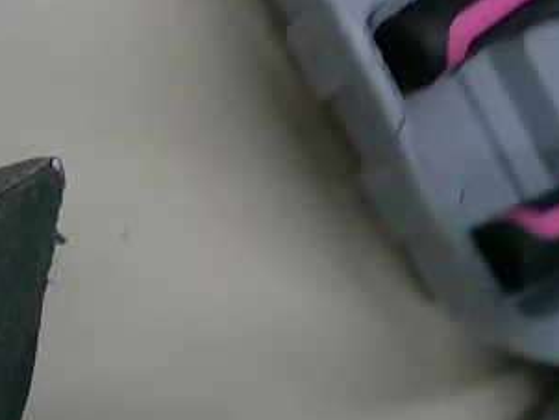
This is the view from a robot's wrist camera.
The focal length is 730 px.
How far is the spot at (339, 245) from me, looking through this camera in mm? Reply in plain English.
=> The distance between the lens and the spot at (339, 245) is 117 mm.
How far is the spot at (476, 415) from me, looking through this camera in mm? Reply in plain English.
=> The distance between the lens and the spot at (476, 415) is 119 mm.
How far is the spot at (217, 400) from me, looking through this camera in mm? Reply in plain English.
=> The distance between the lens and the spot at (217, 400) is 107 mm.
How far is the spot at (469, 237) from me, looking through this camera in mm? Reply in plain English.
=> The distance between the lens and the spot at (469, 237) is 115 mm.
